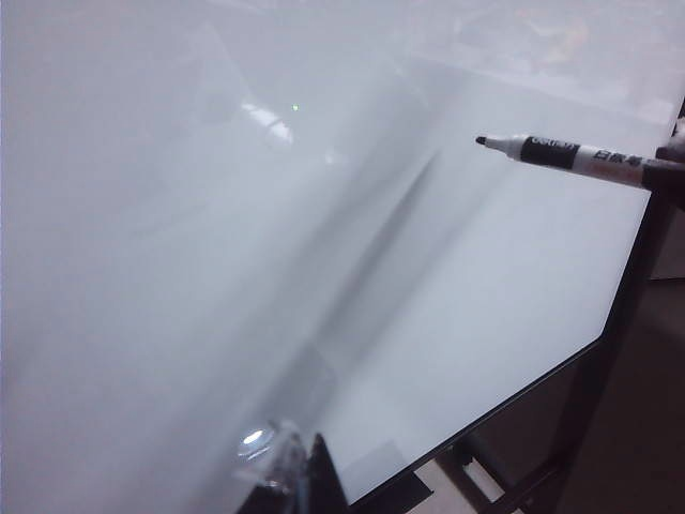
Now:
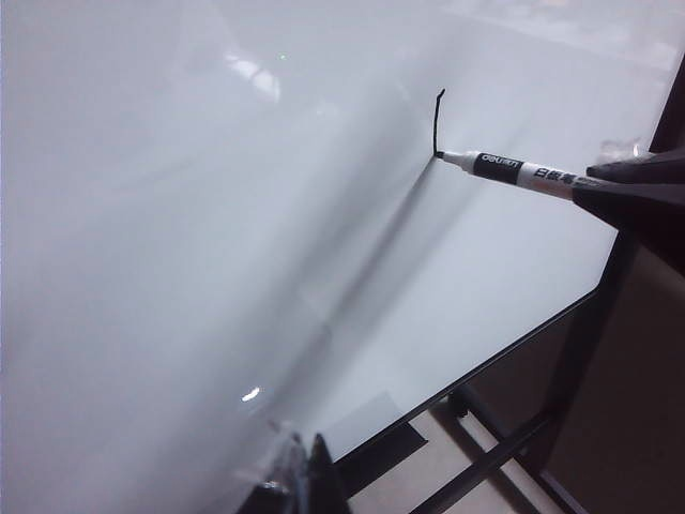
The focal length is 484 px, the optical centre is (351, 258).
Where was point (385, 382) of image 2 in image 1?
[389, 429]
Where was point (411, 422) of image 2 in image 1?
[417, 472]
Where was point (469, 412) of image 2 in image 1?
[474, 460]
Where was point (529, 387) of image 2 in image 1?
[534, 436]
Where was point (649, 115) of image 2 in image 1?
hidden
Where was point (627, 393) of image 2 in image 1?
[635, 444]
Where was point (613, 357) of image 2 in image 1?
[620, 405]
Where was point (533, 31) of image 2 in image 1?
[535, 86]
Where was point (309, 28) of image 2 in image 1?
[322, 82]
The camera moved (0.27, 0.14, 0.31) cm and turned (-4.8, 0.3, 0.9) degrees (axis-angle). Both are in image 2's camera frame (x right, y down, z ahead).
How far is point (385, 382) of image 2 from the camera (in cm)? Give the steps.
Same point in image 1: (389, 429)
Lens distortion: small
Without the rotation = (389, 429) rotated by (4.8, -0.3, -0.9) degrees = (388, 384)
Parallax in x = 388 - 385 = 3 px, too small to triangulate
Estimated depth ~ 46.3 cm
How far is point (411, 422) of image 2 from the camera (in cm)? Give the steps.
Same point in image 1: (417, 472)
Lens distortion: small
Without the rotation = (417, 472) rotated by (4.8, -0.3, -0.9) degrees = (415, 424)
Parallax in x = 415 - 411 = 4 px, too small to triangulate
Estimated depth ~ 53.7 cm
